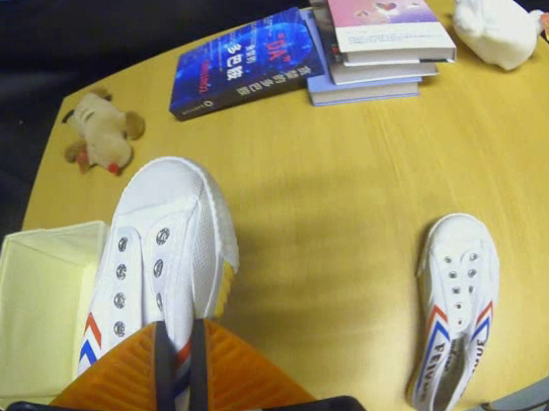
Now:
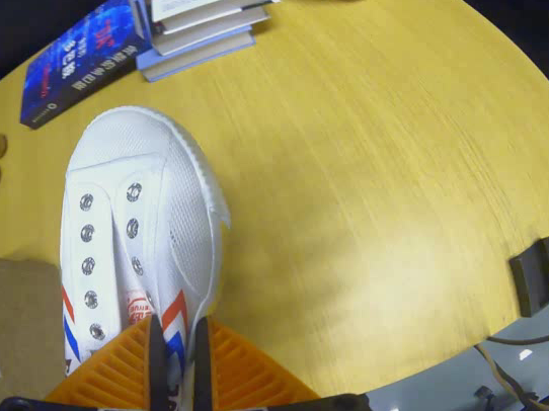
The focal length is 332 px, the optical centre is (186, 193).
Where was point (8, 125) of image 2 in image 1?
[149, 109]
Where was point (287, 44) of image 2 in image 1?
[446, 101]
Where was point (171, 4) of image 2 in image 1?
[357, 38]
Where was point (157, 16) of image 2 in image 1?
[343, 47]
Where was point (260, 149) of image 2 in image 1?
[414, 197]
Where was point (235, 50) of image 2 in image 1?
[401, 96]
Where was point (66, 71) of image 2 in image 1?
[231, 73]
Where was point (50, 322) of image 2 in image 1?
hidden
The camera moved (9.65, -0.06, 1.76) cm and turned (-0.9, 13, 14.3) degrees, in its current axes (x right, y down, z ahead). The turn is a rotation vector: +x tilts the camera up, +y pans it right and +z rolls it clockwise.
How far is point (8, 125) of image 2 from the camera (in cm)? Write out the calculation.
In image 1: (149, 109)
Lens distortion: too large to triangulate
Estimated depth ≈ 58.8 cm
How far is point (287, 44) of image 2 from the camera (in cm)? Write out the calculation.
In image 1: (446, 101)
Lens distortion: too large to triangulate
Estimated depth ≈ 38.2 cm
